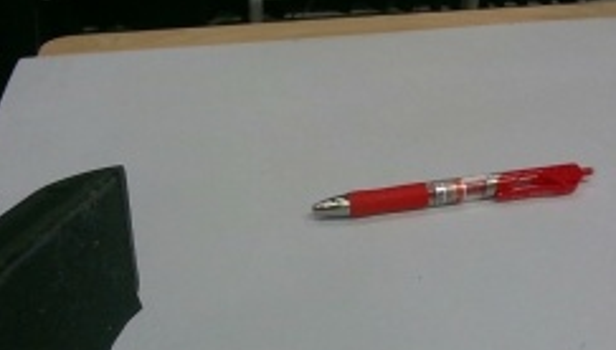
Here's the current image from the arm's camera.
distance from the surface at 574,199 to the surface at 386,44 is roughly 8.7 inches
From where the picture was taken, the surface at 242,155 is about 12.0 inches away.
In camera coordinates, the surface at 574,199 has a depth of 10.6 inches.
